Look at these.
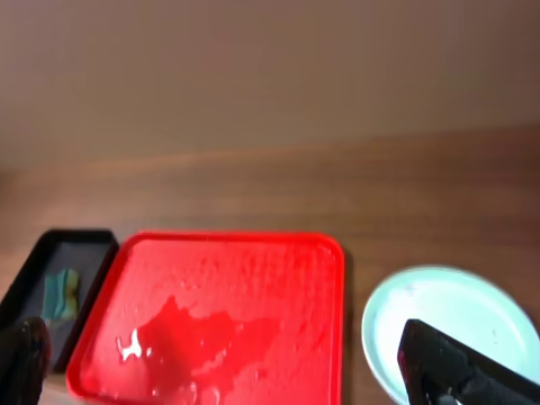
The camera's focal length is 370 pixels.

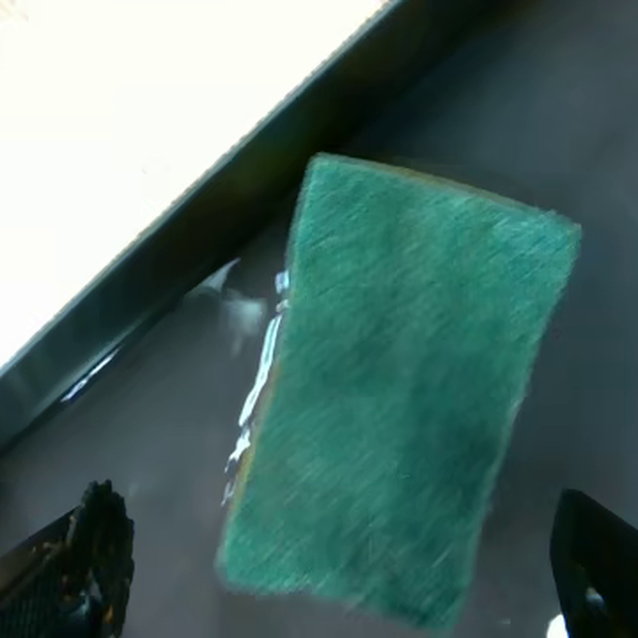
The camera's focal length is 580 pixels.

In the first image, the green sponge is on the left.
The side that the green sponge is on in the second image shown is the right.
